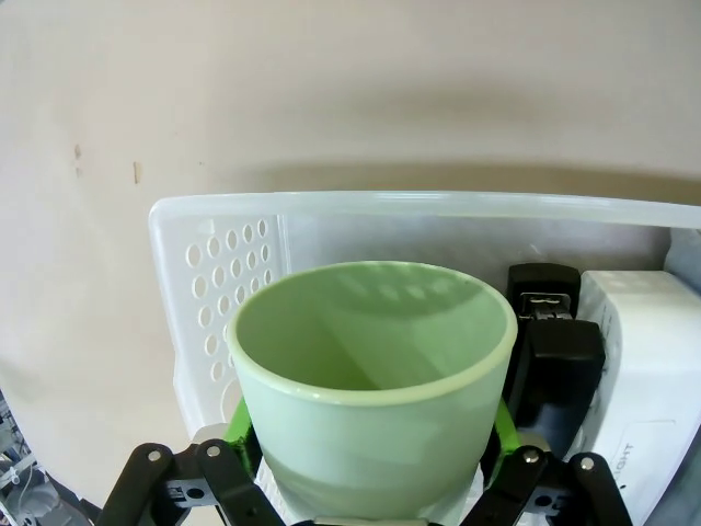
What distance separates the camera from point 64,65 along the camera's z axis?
0.651 ft

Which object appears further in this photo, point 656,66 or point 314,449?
point 656,66

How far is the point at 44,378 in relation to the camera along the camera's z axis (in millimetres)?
318

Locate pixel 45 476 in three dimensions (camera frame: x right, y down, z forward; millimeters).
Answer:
(-1715, 1144, 1524)

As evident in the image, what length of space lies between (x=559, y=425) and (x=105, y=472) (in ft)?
1.463

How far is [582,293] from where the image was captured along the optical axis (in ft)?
0.476

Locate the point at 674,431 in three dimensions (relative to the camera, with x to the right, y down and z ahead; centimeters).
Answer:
(11.5, 5.6, 9.8)

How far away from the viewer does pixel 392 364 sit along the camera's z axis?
0.139 metres

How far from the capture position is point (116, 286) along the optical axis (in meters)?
0.241

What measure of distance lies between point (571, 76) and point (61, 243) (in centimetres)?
34.0

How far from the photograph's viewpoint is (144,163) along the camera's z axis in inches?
8.08

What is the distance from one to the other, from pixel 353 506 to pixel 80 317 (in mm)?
281

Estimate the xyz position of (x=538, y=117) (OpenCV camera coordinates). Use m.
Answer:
(0.081, -0.067, 0.150)

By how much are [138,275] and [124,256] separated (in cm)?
1.6

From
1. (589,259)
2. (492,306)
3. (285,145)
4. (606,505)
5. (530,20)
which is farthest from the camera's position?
(285,145)

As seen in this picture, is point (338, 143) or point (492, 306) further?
point (338, 143)

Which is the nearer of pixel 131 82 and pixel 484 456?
pixel 484 456

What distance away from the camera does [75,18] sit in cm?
18.5

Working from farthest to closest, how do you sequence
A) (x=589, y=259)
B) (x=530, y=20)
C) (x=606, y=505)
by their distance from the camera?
(x=589, y=259)
(x=530, y=20)
(x=606, y=505)

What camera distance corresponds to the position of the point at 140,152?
0.668 ft

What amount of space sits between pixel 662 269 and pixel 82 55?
0.363 meters

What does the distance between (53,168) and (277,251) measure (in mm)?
198

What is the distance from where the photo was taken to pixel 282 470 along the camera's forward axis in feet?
0.310
